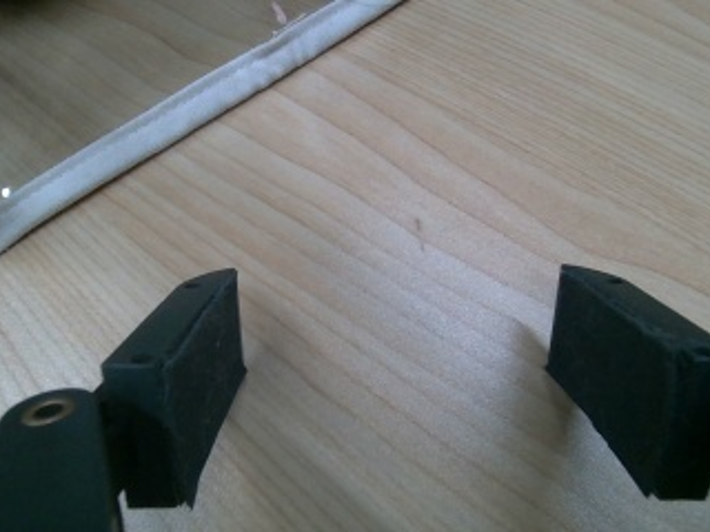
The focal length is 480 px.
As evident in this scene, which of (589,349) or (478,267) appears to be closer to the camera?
(589,349)

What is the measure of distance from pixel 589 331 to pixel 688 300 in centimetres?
5.4

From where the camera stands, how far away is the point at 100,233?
124 millimetres

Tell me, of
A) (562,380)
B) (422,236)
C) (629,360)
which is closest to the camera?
(629,360)

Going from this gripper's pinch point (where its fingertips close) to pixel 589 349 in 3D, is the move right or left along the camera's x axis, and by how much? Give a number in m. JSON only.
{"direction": "right", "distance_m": 0.029}

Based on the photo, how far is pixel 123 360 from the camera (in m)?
0.061

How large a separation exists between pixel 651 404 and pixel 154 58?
0.163m

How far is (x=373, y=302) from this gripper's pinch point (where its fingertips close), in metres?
0.006

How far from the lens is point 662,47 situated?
15.7cm

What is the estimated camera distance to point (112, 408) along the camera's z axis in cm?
6.1

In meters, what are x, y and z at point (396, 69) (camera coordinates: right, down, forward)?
(0.013, -0.062, 0.153)

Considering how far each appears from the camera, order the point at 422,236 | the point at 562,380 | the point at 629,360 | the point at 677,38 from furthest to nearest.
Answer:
the point at 677,38 > the point at 422,236 > the point at 562,380 > the point at 629,360

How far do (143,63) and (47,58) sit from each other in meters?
0.032

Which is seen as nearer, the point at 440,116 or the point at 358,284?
the point at 358,284

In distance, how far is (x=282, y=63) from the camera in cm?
15.0

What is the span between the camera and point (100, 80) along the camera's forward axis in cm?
15.1

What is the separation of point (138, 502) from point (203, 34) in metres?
0.147

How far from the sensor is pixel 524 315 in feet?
0.369

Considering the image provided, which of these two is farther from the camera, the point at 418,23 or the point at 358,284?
the point at 418,23

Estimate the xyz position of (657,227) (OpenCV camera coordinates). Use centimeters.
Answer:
(7.9, -1.0, 12.4)

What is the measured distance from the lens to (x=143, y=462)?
0.206 ft

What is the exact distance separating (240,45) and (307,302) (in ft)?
0.313

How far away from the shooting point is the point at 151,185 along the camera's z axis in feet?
0.431

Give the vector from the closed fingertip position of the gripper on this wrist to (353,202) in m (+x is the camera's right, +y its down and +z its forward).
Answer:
(-0.010, -0.023, 0.016)

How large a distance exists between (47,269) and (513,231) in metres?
0.117

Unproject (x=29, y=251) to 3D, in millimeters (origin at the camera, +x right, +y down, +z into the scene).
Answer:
(-82, -4, 122)

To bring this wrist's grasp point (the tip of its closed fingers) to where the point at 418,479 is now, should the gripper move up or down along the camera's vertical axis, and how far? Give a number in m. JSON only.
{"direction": "down", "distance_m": 0.036}
